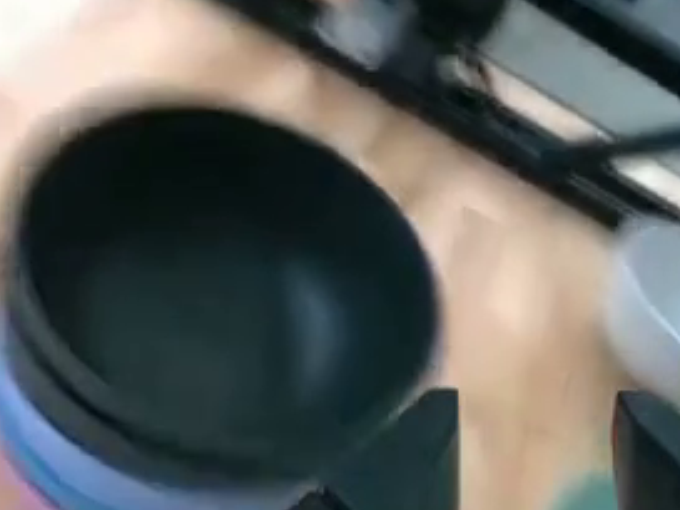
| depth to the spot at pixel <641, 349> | 49.8 centimeters |
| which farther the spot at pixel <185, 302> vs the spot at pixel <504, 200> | the spot at pixel <504, 200> |
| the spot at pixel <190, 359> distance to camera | 30.6 centimeters |
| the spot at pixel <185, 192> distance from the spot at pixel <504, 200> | 40.5 centimeters |
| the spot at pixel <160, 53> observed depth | 62.5 centimeters |
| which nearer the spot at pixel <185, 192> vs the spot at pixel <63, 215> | the spot at pixel <63, 215> |
